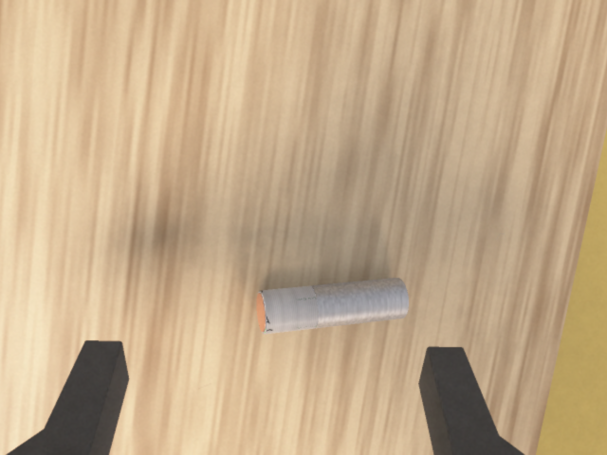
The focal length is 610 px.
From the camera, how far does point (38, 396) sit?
193 millimetres

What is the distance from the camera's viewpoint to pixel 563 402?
0.832 ft

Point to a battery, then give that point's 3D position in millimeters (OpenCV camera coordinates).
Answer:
[331,304], at (9, 25, 200)

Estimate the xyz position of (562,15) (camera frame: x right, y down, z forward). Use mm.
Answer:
(93, -76, 220)

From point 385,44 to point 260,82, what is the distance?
0.146 ft

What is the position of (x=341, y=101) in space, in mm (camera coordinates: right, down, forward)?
(13, -42, 203)

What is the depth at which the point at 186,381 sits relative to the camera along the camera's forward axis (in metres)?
0.21

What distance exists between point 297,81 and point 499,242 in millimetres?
97

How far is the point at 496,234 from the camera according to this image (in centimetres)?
22.9

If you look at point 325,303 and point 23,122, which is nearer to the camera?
point 23,122

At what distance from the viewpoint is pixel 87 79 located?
18.0cm

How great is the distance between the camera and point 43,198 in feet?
0.60

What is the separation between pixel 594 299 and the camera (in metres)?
0.25

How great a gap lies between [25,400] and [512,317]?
0.18 meters

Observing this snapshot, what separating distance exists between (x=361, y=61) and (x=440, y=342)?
0.11 m

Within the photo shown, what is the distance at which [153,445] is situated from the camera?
0.21 m

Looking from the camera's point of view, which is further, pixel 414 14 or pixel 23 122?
pixel 414 14
